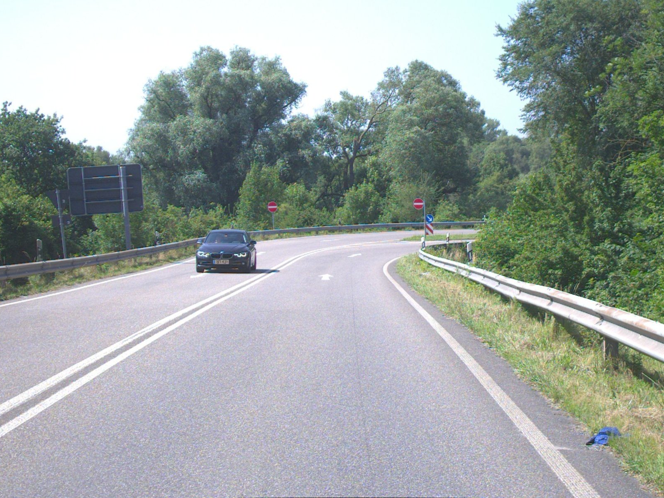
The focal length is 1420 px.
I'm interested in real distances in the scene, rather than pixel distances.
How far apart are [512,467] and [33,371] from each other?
22.6 ft

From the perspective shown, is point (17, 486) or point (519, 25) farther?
point (519, 25)

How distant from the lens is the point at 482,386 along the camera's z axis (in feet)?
44.2

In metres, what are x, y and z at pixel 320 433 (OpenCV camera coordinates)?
(-0.08, 1.35, 10.47)

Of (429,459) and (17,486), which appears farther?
(429,459)

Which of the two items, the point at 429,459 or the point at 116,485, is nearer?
the point at 116,485

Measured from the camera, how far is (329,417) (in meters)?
11.3

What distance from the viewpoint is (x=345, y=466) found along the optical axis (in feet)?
29.8

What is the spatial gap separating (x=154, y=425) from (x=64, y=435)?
2.70 ft

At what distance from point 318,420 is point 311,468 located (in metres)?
2.40

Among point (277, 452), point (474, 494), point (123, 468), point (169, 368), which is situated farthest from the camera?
point (169, 368)

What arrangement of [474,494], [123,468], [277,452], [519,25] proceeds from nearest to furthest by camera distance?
1. [474,494]
2. [123,468]
3. [277,452]
4. [519,25]

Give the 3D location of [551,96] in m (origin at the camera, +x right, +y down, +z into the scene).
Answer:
(10.53, -7.25, 68.13)

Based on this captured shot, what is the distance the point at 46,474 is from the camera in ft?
28.5

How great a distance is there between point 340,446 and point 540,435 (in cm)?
162

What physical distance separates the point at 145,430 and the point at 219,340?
7.96 m

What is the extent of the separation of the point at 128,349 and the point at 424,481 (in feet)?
29.0

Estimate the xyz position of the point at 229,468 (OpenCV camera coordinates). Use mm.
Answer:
(-649, 1374, 8986)

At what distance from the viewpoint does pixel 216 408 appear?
11.9 metres

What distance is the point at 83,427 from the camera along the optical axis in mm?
10668

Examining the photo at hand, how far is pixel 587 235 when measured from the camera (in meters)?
41.9

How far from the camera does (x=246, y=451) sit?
9.64m

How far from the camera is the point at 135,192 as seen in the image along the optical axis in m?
57.1
